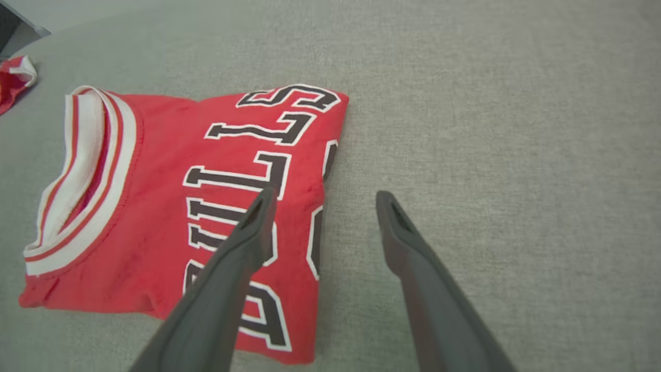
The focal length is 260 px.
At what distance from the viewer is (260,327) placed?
0.117 m

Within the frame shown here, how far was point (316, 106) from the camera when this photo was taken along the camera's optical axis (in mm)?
158

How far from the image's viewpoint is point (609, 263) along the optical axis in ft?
0.400

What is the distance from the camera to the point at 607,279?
0.120 m

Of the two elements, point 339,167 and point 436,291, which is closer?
point 436,291

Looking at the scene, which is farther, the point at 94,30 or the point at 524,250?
the point at 94,30

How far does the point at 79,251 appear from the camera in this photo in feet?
0.526

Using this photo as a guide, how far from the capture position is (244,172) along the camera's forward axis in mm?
143

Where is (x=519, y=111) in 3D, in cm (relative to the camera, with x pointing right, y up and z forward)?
(12.3, 4.6, 15.9)

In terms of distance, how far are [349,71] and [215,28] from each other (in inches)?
6.96

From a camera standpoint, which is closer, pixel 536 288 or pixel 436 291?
pixel 436 291

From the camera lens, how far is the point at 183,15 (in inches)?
12.11

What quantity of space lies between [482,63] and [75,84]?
0.424m

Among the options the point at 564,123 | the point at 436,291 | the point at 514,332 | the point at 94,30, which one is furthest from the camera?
the point at 94,30

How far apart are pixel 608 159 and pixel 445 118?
9.4 cm

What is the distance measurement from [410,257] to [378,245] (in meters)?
0.073

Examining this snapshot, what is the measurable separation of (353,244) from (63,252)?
19.3 centimetres

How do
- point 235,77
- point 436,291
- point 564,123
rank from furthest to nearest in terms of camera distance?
point 235,77, point 564,123, point 436,291

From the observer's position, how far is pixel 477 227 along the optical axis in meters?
0.140

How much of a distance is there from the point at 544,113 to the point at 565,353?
135 mm

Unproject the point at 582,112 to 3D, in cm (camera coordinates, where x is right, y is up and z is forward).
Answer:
(16.0, 4.4, 15.1)

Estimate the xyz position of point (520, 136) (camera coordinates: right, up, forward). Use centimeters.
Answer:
(11.8, 2.9, 15.3)

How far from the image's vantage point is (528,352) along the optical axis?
0.118 meters
